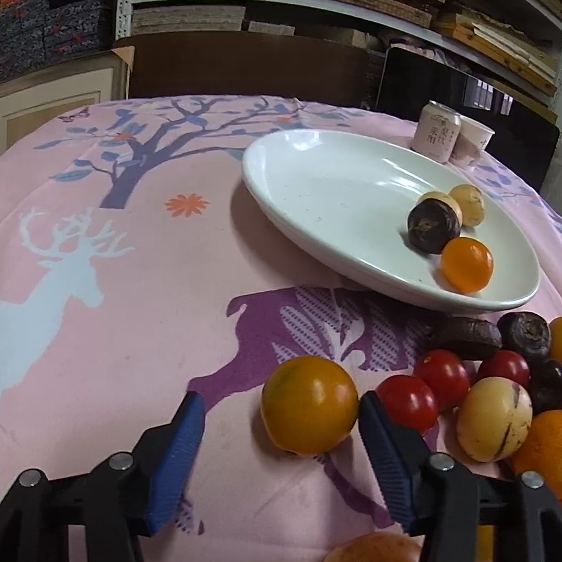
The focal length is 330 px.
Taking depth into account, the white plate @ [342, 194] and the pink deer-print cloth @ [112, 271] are one hundred ninety-two millimetres apart.
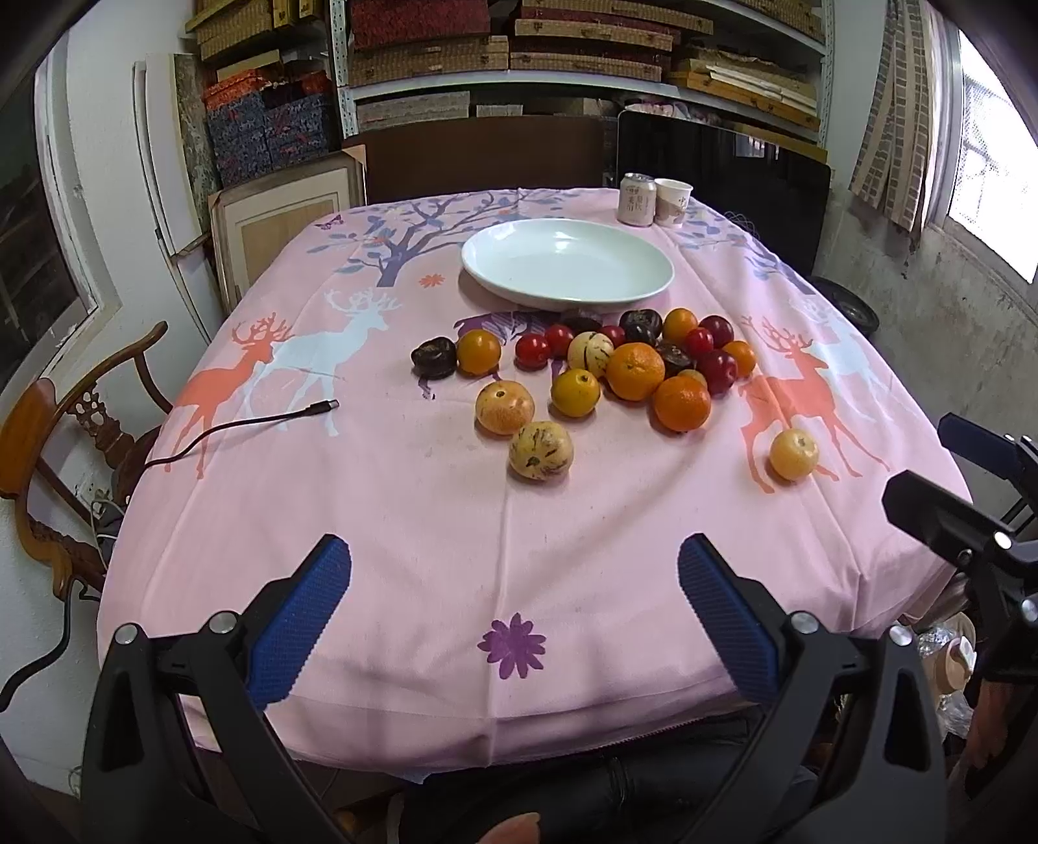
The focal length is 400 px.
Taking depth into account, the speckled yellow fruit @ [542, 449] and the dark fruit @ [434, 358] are one hundred forty-two millimetres apart.
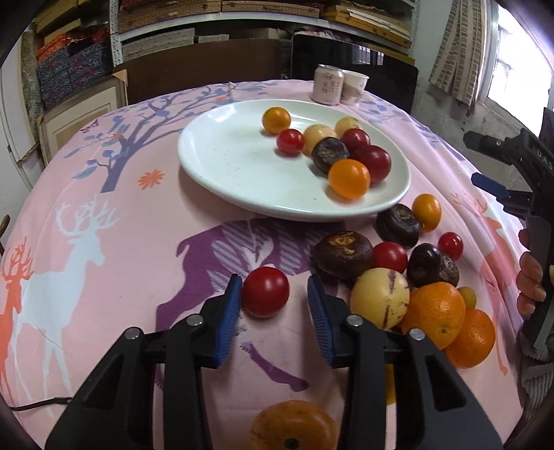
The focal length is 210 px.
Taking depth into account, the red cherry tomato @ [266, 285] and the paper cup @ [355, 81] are four hundred eighty-seven millimetres apart.
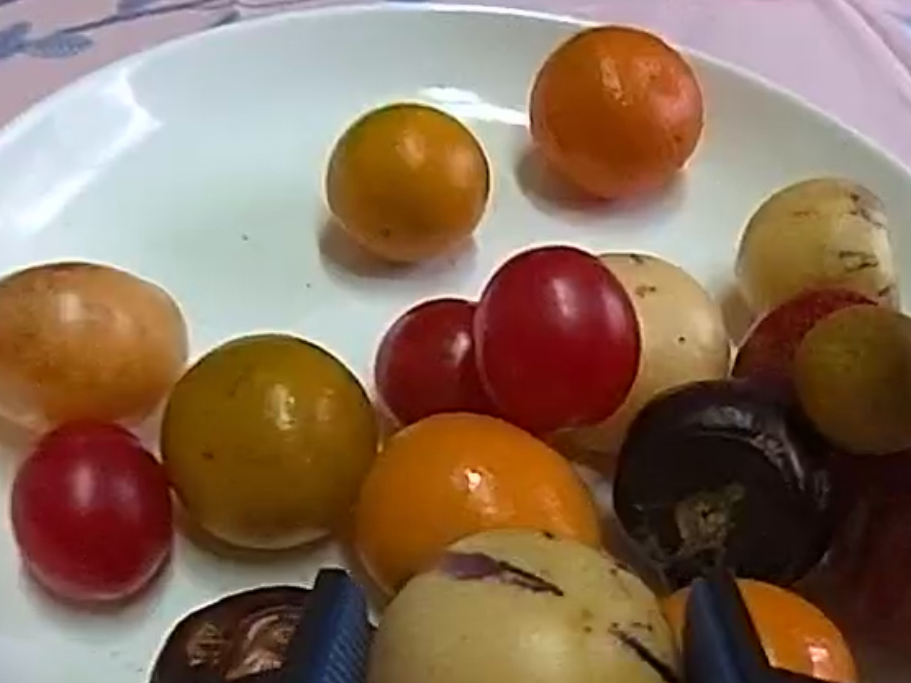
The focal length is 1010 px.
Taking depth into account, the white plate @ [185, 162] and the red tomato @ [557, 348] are one hundred twenty-six millimetres apart.
